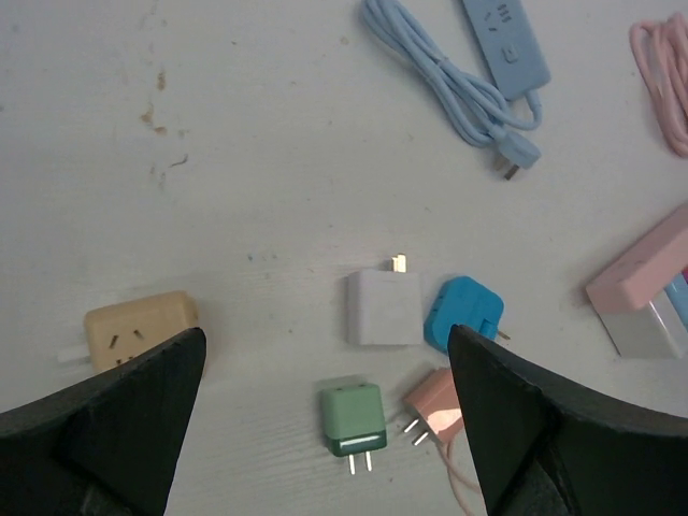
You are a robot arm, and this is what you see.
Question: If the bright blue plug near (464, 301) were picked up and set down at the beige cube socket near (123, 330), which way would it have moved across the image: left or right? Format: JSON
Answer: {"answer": "left"}

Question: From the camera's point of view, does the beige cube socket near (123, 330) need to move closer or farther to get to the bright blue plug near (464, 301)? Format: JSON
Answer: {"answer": "farther"}

